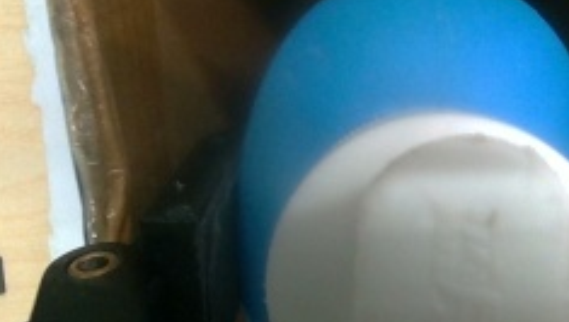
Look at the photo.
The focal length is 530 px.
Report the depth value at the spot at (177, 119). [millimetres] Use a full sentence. In camera coordinates, the spot at (177, 119) has a depth of 95mm.
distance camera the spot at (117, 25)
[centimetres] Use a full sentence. The distance from the camera to the spot at (117, 25) is 9.2cm.
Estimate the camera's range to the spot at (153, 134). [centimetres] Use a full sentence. The spot at (153, 134) lies at roughly 8.6cm from the camera.
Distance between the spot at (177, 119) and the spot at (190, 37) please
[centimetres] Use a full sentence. The distance separating the spot at (177, 119) and the spot at (190, 37) is roughly 3.5cm.
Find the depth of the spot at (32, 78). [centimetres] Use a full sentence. The spot at (32, 78) sits 28.3cm from the camera.
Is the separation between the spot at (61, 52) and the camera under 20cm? yes
